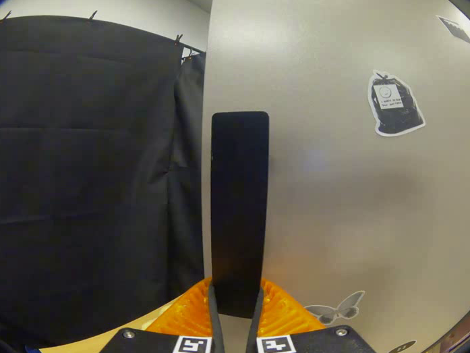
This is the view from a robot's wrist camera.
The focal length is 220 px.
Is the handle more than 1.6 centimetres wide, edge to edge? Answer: yes
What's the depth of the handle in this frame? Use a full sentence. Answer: Relative to the camera, the handle sits at a depth of 12.3 centimetres.
